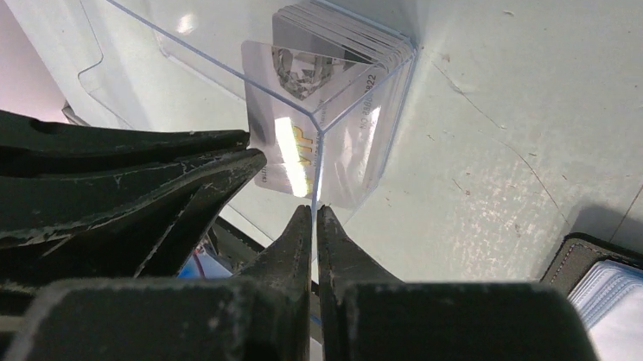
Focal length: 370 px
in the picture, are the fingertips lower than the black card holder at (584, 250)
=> no
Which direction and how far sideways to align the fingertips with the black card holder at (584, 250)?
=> right: 100 millimeters
